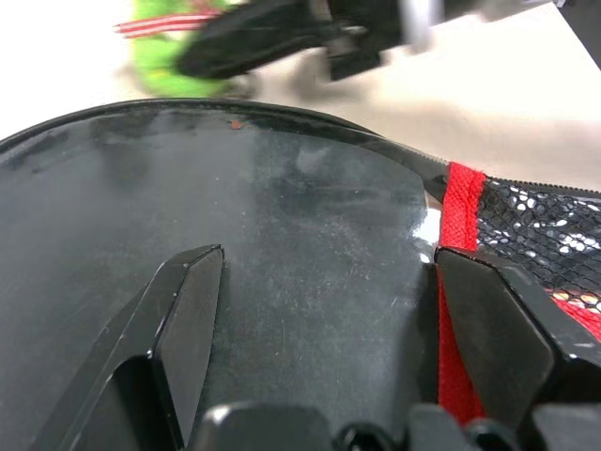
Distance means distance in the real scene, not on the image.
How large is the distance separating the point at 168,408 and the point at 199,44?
0.153 m

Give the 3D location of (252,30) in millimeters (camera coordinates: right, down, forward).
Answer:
(-20, -82, 155)

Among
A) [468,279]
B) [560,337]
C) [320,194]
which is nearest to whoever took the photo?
[560,337]

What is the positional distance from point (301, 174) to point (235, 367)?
0.071 metres

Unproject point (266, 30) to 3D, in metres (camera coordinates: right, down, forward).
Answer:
(-0.014, -0.081, 0.154)

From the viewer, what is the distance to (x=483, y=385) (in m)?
0.076

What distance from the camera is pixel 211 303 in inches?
3.60

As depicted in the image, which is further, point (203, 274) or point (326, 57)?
point (326, 57)

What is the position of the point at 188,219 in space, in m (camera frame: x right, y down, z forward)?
(-0.037, -0.002, 0.123)

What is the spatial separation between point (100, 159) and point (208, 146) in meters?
0.042

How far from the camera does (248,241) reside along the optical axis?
0.116 m

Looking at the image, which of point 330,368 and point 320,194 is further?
point 320,194

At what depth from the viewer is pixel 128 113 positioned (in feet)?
0.514

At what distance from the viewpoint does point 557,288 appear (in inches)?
4.02

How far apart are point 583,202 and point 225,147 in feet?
0.407

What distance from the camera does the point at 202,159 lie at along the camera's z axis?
0.142 metres

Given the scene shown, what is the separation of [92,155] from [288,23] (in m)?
0.094

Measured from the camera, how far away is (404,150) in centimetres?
14.0

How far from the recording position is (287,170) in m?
0.136

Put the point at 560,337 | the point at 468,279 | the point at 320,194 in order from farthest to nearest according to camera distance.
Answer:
1. the point at 320,194
2. the point at 468,279
3. the point at 560,337

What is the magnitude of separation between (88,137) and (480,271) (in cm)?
14.9

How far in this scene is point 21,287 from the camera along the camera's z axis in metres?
0.106

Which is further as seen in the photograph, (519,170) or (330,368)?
(519,170)
